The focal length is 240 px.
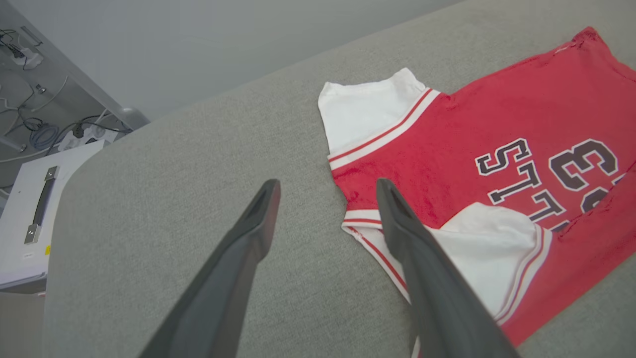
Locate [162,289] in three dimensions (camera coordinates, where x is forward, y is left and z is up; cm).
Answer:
(23.9, 15.7, -12.0)

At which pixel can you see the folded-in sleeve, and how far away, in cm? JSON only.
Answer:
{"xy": [497, 239], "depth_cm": 20.5}

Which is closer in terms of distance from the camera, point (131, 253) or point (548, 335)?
point (548, 335)

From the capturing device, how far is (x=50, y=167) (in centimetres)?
61.8

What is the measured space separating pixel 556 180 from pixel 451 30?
0.910 feet

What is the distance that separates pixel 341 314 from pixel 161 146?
31.2cm

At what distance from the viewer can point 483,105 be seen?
292 millimetres

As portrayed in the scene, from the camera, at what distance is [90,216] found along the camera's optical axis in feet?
0.98

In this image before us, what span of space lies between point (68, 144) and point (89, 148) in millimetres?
384

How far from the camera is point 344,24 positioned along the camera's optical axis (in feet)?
1.96

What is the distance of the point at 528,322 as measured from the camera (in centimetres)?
19.7

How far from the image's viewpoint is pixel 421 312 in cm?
6.3

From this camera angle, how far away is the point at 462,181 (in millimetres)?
252

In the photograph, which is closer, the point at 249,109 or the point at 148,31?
the point at 249,109

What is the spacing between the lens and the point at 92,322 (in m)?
0.24

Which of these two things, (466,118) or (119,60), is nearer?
(466,118)

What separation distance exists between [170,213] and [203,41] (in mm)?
403

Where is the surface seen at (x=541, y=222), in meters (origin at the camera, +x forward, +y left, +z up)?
(0.229, -0.219, -0.050)
